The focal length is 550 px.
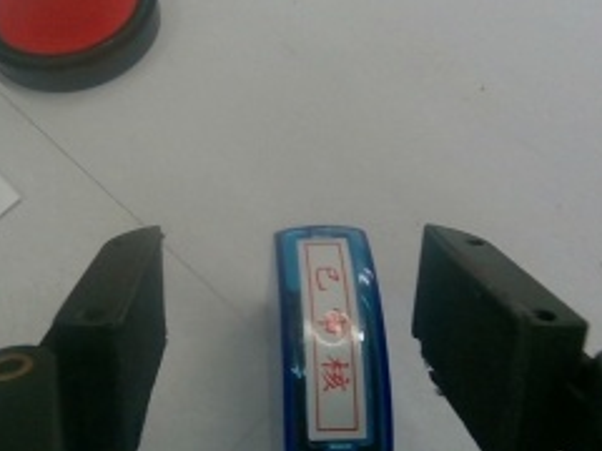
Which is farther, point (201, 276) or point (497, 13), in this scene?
point (497, 13)

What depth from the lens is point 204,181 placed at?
17.9cm

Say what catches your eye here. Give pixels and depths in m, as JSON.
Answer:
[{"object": "blue stamp", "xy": [332, 357], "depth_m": 0.099}]

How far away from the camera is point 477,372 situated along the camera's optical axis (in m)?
0.083

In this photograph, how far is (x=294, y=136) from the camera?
0.189m

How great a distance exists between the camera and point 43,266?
16.2 centimetres

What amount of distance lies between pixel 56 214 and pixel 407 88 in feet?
0.422

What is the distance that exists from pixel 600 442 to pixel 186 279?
120 millimetres

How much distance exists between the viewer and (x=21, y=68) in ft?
0.601

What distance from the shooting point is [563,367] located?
73 millimetres

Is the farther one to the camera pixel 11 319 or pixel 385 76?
pixel 385 76

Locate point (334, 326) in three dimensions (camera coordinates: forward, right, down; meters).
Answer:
(0.101, 0.006, 0.019)

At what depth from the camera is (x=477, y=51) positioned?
209 millimetres

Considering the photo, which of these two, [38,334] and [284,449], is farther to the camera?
[38,334]

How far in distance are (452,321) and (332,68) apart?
0.135 m

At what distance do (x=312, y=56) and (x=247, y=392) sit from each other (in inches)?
4.87

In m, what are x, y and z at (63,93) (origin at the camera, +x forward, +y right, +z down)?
(0.192, -0.087, -0.048)

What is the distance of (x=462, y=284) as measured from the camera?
0.286ft
